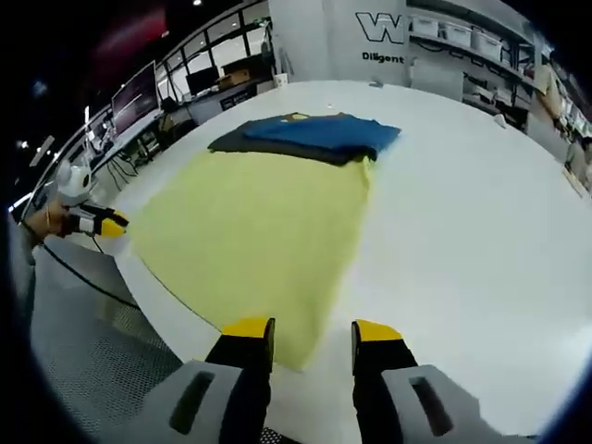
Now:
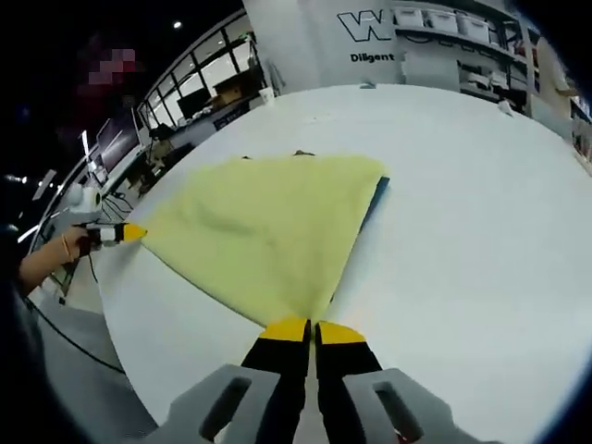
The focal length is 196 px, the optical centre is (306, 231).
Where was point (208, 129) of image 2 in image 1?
[214, 108]
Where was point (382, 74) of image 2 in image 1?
[390, 75]
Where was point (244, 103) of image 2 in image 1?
[252, 85]
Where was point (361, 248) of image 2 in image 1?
[367, 189]
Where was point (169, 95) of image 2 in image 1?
[176, 71]
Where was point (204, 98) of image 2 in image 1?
[213, 77]
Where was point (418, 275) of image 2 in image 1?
[407, 208]
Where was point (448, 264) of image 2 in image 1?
[428, 205]
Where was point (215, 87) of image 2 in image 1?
[223, 67]
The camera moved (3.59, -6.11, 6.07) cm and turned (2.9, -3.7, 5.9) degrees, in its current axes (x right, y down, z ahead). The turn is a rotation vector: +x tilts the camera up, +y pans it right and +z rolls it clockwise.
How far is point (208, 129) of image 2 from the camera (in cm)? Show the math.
In image 1: (214, 108)
Lens distortion: too large to triangulate
Depth by eye ≈ 182.5 cm
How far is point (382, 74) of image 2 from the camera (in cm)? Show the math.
In image 1: (390, 75)
Lens distortion: too large to triangulate
Depth by eye ≈ 168.5 cm
